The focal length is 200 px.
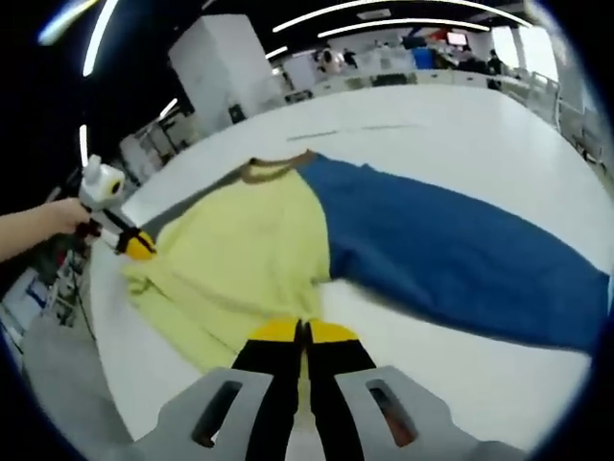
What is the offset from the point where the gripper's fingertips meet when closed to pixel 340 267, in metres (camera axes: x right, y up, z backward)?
(0.014, 0.029, -0.013)

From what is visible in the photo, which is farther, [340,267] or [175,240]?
[175,240]

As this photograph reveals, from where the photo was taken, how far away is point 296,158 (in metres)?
0.300

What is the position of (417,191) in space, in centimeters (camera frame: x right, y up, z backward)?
(10.8, 3.6, -16.8)

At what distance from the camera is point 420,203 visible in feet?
0.515

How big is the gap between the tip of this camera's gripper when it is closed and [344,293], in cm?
2.1

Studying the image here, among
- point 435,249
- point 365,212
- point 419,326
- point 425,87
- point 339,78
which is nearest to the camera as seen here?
point 419,326

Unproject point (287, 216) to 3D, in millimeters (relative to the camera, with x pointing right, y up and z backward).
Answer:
(-16, 13, -199)

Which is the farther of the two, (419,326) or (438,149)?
(438,149)

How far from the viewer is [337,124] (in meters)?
0.405

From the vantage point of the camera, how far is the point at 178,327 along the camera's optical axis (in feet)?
0.484

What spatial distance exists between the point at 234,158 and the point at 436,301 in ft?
1.706

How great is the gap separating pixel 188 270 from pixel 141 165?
20.079ft

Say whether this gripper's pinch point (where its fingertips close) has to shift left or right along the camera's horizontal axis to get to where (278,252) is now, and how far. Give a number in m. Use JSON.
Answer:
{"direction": "left", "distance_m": 0.032}

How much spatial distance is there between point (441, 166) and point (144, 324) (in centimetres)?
39.8

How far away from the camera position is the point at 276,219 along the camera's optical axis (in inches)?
8.07

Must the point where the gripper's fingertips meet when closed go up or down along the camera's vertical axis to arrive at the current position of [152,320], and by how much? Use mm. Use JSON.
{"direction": "down", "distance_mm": 45}

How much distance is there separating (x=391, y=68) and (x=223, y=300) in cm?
240.3

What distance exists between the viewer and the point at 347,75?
5.733 ft

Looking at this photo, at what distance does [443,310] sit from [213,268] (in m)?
0.202

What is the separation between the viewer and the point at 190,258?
219mm

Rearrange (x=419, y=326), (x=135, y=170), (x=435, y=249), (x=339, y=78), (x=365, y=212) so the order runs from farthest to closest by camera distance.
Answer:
(x=135, y=170) > (x=339, y=78) > (x=365, y=212) > (x=435, y=249) > (x=419, y=326)

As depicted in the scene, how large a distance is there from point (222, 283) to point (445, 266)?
0.598 feet

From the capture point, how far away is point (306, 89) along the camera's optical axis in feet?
6.450

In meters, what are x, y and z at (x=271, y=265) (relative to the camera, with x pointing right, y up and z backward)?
(-0.026, -0.029, -0.164)

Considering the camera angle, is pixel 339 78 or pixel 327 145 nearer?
pixel 327 145

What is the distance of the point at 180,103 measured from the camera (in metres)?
2.560
